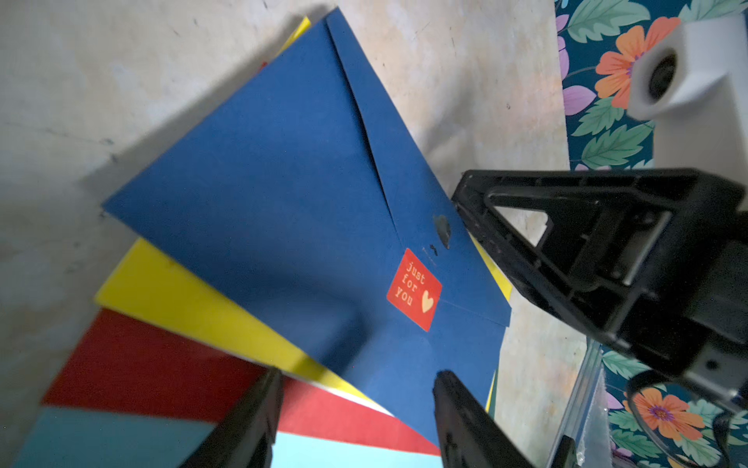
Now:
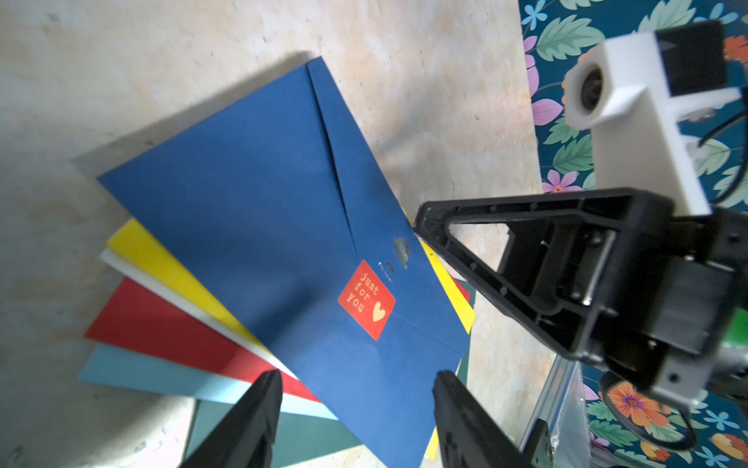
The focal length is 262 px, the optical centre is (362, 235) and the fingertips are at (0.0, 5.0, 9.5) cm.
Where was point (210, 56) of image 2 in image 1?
[192, 24]
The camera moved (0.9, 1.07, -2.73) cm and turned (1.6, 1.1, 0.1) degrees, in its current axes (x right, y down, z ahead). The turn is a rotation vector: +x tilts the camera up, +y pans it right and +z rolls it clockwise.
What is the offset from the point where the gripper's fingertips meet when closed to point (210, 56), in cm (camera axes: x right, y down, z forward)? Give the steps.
In image 1: (192, 24)
Lens distortion: small, but non-square pixels can throw off triangulation
Depth by eye ≈ 11.1 cm
Right of the camera ≈ -6.5 cm
Down from the camera ≈ -7.1 cm
From the fingertips = (right, down, depth) − fingertips = (-6.5, -7.1, 11.1) − (0.0, 5.0, 9.5) = (-6.5, -12.1, 1.6) cm
Between the fingers? no
